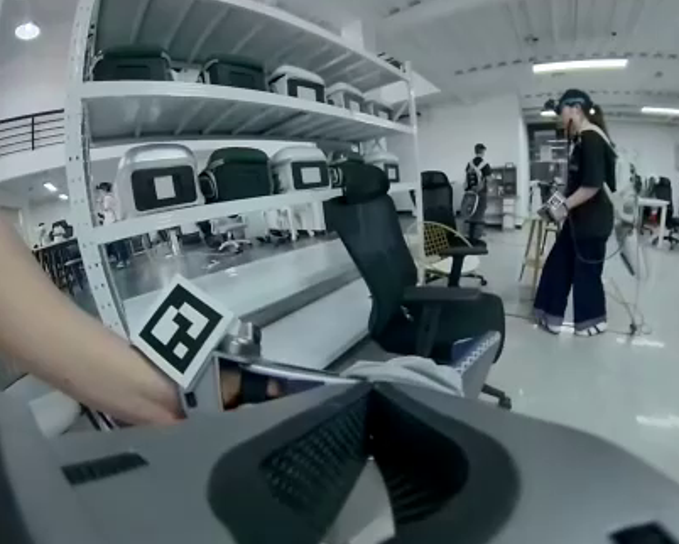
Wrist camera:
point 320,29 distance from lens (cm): 96.1
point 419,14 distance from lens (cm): 171.4
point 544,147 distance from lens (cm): 386.6
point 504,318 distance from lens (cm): 96.2
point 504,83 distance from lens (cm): 321.9
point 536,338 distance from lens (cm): 137.8
